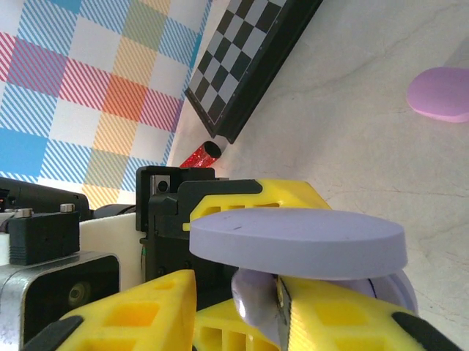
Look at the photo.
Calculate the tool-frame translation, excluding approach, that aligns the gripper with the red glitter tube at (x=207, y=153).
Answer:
You'd move 4.4 cm left and 11.4 cm down.
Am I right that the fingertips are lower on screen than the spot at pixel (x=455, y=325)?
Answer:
No.
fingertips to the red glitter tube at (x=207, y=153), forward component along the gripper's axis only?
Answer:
Around 39.9 cm to go.
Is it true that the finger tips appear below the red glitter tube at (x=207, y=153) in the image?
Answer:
Yes.
